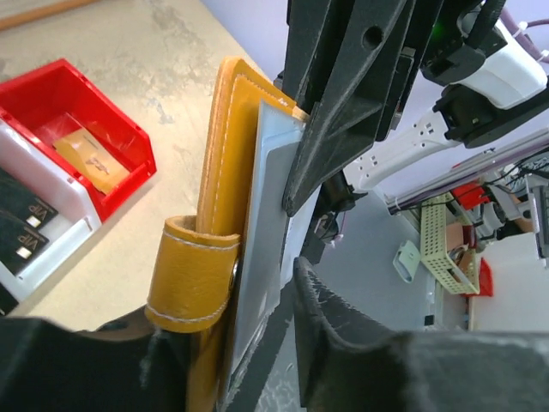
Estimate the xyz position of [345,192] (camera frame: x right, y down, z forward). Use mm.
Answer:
(126, -31, 631)

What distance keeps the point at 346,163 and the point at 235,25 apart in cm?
81.4

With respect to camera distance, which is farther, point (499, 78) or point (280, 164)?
point (499, 78)

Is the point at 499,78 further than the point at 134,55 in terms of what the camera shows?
No

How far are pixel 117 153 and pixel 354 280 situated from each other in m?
0.551

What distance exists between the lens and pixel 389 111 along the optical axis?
182mm

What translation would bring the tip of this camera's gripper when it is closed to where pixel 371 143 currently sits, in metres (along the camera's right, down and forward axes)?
(0.059, -0.061, 0.035)

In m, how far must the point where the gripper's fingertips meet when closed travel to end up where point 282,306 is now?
0.473

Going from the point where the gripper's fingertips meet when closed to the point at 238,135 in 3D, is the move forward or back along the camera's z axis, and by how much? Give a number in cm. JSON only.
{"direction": "back", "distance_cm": 5.4}

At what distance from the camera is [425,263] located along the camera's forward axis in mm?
973

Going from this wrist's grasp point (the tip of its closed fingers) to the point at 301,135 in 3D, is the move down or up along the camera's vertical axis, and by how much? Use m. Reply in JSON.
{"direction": "up", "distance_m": 0.057}

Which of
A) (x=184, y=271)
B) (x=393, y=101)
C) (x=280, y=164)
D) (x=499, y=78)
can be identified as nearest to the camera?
(x=184, y=271)

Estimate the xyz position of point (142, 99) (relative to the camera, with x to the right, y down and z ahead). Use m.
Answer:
(-0.237, -0.192, 0.579)

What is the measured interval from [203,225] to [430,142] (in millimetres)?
509

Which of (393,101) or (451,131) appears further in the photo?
(451,131)

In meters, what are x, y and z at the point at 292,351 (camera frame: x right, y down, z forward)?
(0.023, 0.247, 0.576)

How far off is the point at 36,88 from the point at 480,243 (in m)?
1.639

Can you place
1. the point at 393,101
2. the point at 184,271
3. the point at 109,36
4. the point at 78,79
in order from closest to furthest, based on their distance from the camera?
the point at 184,271
the point at 393,101
the point at 78,79
the point at 109,36

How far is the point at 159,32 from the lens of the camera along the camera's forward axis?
665 millimetres

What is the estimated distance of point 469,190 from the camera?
1.091 meters

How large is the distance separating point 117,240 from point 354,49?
428 mm

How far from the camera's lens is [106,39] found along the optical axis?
0.575 meters

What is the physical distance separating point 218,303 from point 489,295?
3.409 metres

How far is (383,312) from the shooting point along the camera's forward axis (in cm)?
78.2

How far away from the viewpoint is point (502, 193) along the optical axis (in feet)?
2.813

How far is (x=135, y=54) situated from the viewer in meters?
0.604

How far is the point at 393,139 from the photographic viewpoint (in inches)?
22.20
